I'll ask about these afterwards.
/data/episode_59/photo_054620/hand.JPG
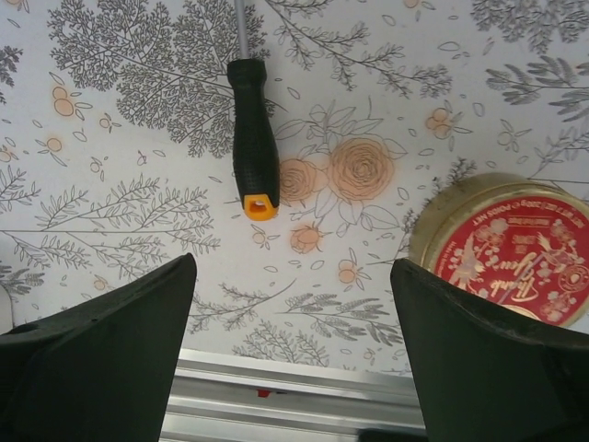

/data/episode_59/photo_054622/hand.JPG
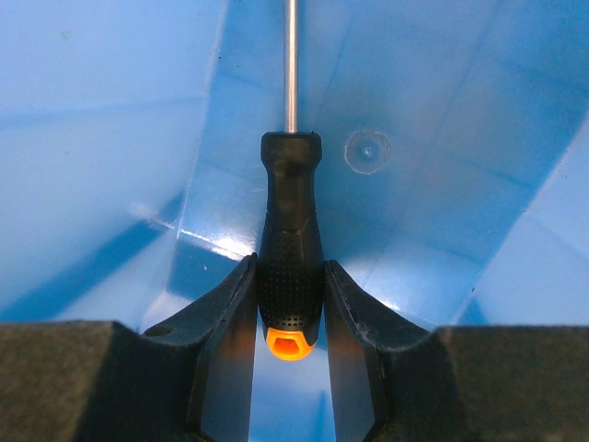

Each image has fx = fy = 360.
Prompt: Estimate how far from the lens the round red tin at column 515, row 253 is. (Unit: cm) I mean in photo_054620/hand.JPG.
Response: 19.2 cm.

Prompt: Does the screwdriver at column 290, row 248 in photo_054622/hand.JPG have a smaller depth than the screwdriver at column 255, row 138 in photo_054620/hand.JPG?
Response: Yes.

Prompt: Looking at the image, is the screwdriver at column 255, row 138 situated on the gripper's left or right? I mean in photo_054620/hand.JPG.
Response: Left.

